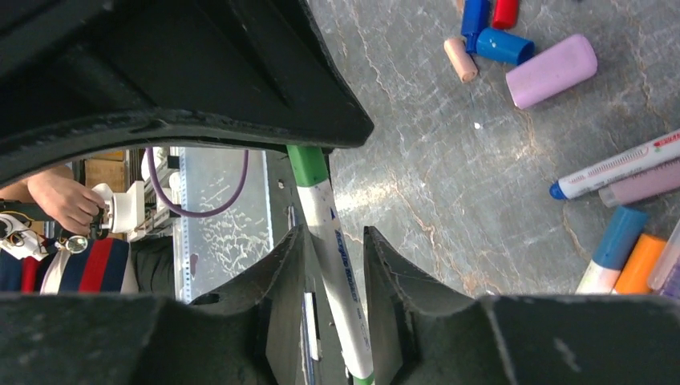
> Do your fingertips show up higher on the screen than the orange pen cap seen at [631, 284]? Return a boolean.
True
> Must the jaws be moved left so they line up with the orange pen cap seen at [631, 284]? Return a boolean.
False
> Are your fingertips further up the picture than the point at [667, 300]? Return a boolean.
True
